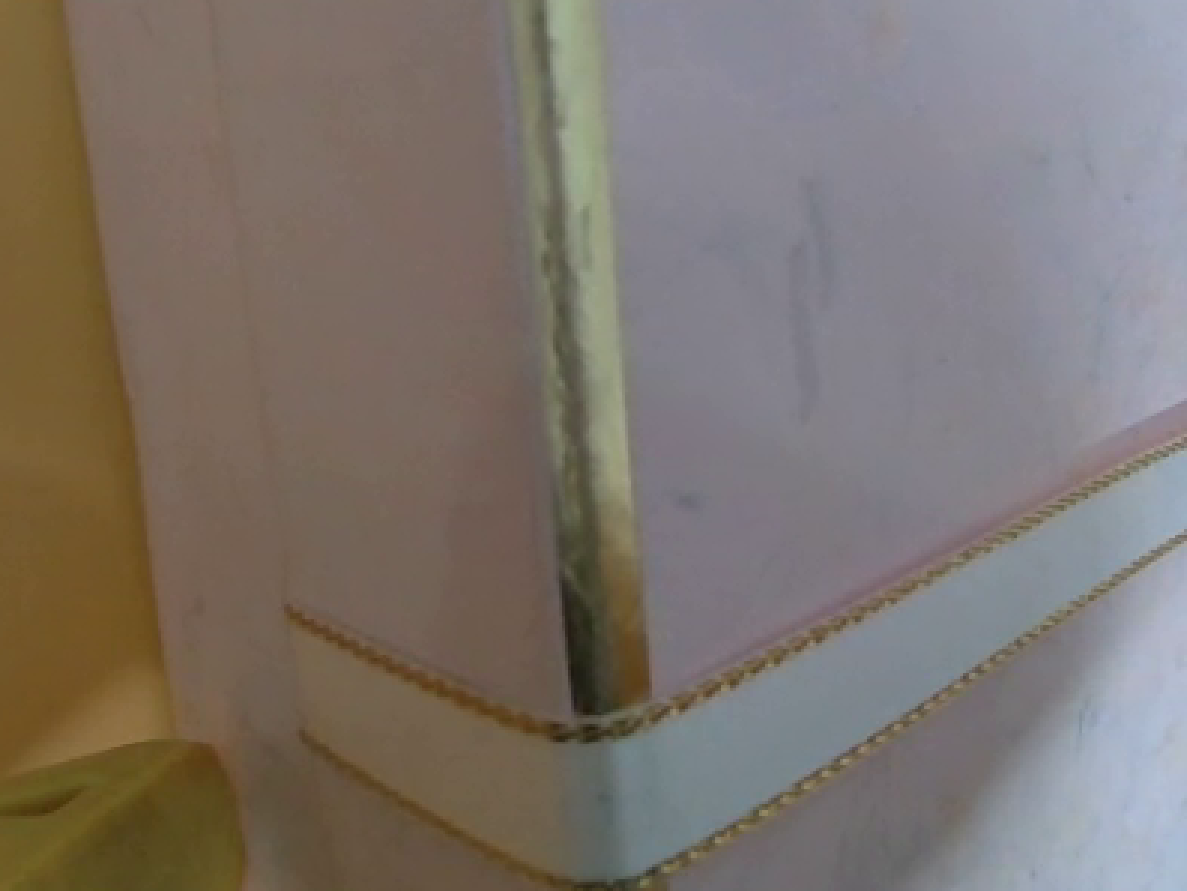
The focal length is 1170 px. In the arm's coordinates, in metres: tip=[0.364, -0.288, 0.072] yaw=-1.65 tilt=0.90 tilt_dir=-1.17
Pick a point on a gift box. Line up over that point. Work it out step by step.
Gift box: at (769, 198)
Spot straight below the gripper: (778, 779)
Offset right in the image ~ -0.017 m
Offset up in the image ~ 0.045 m
Image right, in the arm's axes = (cos(yaw), sin(yaw)) = (cos(-1.65), sin(-1.65)) = (-0.079, -0.997)
Image up, in the arm's axes = (-sin(yaw), cos(yaw)) = (0.997, -0.079)
Move = offset right * image right + offset up * image up = -0.017 * (-0.079, -0.997) + 0.045 * (0.997, -0.079) = (0.046, 0.013) m
New position = tip + move = (0.364, -0.288) + (0.046, 0.013) = (0.410, -0.275) m
Length of the move = sqrt(0.046**2 + 0.013**2) = 0.048 m
Lined up already (within 0.02 m)? 0.048 >= 0.02, so no
